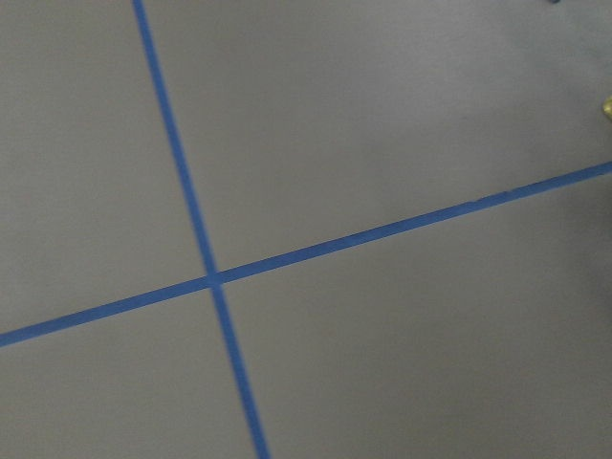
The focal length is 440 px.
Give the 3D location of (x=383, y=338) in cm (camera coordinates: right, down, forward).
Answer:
(6.7, 9.2, 37.9)

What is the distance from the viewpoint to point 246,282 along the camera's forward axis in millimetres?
390

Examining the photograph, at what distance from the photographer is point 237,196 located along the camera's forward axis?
15.66 inches

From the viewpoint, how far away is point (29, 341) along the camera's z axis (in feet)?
1.30

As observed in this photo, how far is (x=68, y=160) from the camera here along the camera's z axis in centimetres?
41.2

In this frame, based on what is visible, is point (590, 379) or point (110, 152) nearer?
point (590, 379)

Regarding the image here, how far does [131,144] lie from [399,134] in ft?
0.80

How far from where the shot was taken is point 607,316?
0.37 meters

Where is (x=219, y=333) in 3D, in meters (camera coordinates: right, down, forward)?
(-0.076, 0.089, 0.388)

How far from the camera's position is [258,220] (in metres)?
0.40

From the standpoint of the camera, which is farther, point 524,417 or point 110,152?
point 110,152

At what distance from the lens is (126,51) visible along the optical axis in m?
0.42

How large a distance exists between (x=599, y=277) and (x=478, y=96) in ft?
0.61

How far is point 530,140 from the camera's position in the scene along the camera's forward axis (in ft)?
1.26

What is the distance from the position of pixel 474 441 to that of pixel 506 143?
253 mm

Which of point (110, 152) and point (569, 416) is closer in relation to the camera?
point (569, 416)

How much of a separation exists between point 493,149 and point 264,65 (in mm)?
218

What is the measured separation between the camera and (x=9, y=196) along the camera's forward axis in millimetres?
413

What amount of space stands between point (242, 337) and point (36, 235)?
212mm

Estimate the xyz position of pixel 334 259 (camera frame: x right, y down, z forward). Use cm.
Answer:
(2.5, 2.5, 38.7)

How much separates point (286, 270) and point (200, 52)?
8.57 inches
